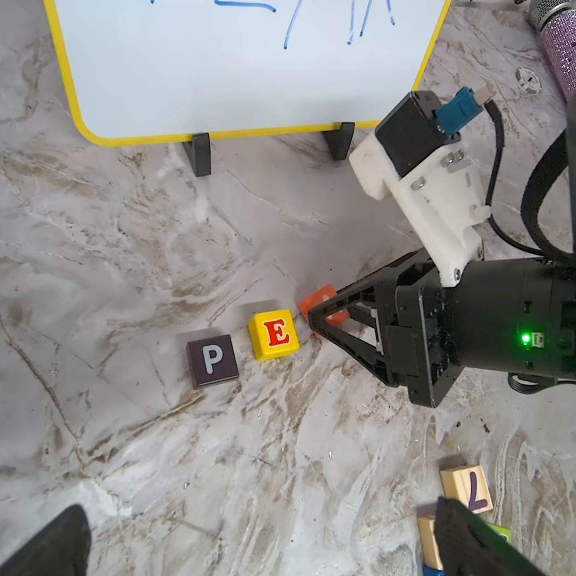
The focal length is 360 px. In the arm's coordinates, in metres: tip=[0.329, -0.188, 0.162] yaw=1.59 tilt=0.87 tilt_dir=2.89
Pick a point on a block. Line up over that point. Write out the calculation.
Block: at (273, 334)
Going straight down, the gripper lands at: (195, 487)
Gap right in the picture ≈ 0.047 m
Gap up in the picture ≈ 0.093 m
Picture right, in the arm's axes = (cos(yaw), sin(yaw)) = (cos(1.59), sin(1.59)) = (-0.019, 1.000)
Picture up, in the arm's axes = (-sin(yaw), cos(yaw)) = (-1.000, -0.019)
Move = gap right · picture right + gap up · picture up = 0.047 · (-0.019, 1.000) + 0.093 · (-1.000, -0.019) = (-0.094, 0.045) m
Target = tip + move = (0.329, -0.188) + (-0.094, 0.045) = (0.235, -0.143) m
Distance to move = √((-0.094)² + 0.045²) = 0.104 m
Lined up before the move (within 0.02 m)? 0.104 ≥ 0.02, so no
